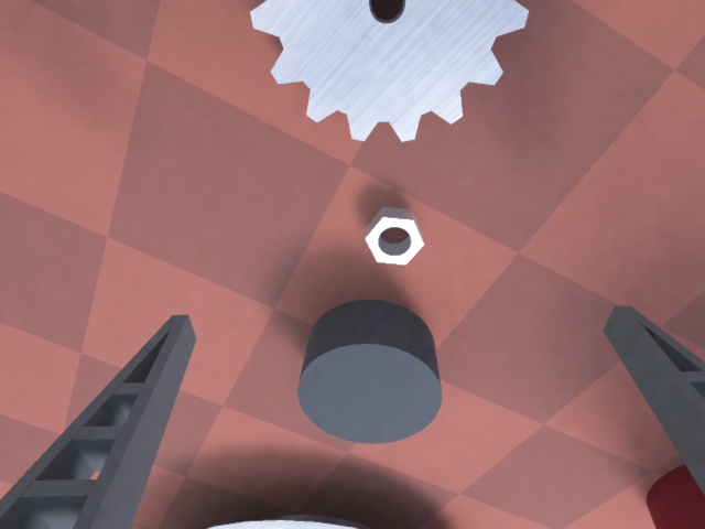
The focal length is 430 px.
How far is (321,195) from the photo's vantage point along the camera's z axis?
112 mm

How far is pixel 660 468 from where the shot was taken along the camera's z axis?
0.161 metres

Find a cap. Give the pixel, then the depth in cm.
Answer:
(370, 373), 11.7 cm

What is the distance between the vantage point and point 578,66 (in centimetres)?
9.2

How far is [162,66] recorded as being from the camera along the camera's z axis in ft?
0.320

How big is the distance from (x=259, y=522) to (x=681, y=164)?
176 mm

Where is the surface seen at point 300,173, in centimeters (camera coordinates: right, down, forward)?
(-1.3, -2.3, 10.9)

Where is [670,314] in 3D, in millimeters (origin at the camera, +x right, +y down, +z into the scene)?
(91, 14, 124)

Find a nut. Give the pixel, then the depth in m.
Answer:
(394,249), 0.115 m

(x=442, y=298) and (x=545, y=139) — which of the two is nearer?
(x=545, y=139)

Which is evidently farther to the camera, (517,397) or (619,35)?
(517,397)

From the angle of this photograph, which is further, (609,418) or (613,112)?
(609,418)

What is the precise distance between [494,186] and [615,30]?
3.9cm

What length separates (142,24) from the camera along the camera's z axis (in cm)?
9.3

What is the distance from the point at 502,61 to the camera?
0.093 meters

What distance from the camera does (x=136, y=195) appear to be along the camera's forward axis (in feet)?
0.377

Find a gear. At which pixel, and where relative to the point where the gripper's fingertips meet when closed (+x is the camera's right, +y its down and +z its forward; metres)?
[387,56], offset (-0.004, -0.051, -0.010)

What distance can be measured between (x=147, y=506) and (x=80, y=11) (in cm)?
19.9

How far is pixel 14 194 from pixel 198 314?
0.191 ft

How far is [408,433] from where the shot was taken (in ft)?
0.423
